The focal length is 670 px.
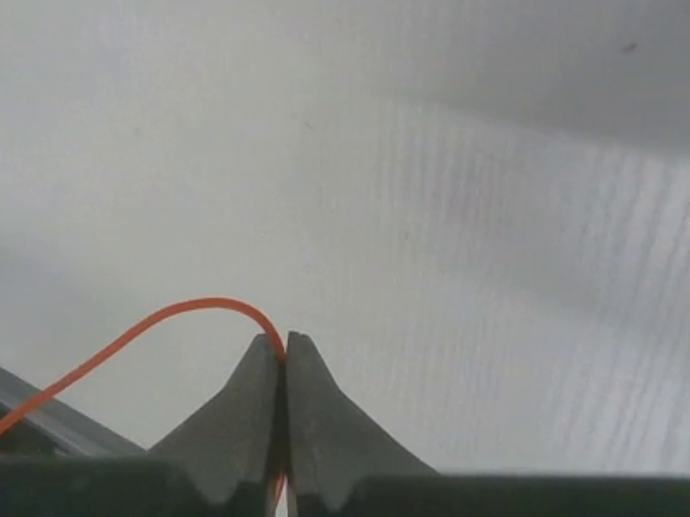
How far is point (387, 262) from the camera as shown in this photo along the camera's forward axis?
0.761 ft

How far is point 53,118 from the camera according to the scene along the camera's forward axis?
11.56 inches

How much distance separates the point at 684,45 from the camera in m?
0.161

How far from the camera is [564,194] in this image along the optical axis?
7.51 inches

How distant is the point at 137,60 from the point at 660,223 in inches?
7.38

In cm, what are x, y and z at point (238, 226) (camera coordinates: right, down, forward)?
(-4.2, -1.2, 26.2)

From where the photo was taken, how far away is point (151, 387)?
1.167 feet

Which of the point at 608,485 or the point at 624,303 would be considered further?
the point at 624,303

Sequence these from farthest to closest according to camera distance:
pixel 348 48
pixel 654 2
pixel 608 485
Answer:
1. pixel 348 48
2. pixel 654 2
3. pixel 608 485

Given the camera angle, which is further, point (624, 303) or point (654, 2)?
point (624, 303)

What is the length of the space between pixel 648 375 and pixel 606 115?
0.259 feet

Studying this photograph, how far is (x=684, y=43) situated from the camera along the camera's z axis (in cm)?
16.1

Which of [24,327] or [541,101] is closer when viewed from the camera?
[541,101]

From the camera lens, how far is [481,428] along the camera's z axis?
24.5 cm

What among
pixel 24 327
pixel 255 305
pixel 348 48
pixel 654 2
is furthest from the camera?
pixel 24 327

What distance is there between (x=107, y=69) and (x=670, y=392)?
22.9cm

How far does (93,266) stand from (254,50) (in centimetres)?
16.4

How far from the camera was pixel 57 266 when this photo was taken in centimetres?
35.0

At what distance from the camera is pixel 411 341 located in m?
0.243

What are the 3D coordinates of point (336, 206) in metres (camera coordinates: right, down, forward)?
(-0.003, -0.018, 0.233)

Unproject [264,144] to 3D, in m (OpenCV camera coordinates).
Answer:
(-0.029, -0.040, 0.237)

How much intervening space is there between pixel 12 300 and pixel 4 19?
185mm
